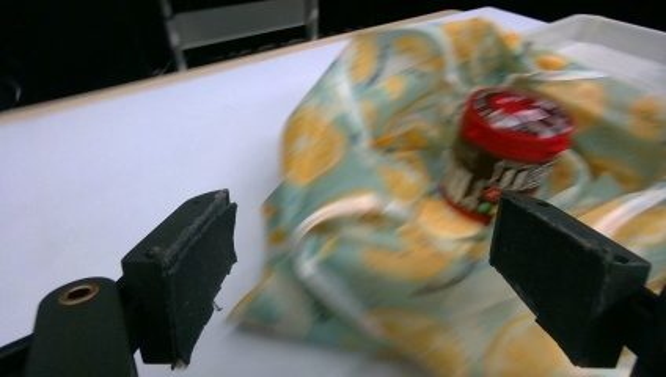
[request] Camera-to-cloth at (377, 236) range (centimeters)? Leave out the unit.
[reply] 16.7
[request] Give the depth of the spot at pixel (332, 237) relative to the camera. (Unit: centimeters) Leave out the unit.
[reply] 15.1
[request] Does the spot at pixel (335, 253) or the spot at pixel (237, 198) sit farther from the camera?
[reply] spot at pixel (237, 198)
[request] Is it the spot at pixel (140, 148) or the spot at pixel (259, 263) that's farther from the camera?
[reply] spot at pixel (140, 148)
